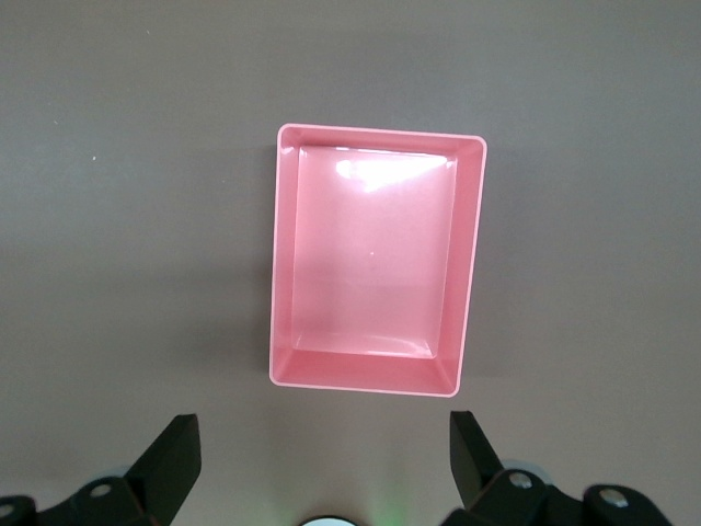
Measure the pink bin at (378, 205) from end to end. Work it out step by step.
True size: about 32.3 cm
Endpoints: (365, 390), (383, 131)
Size in the image = sqrt((383 - 365)^2 + (390 - 131)^2) = 260 px
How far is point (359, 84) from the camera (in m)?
0.566
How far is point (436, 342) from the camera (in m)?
0.627
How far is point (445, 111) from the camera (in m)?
0.569
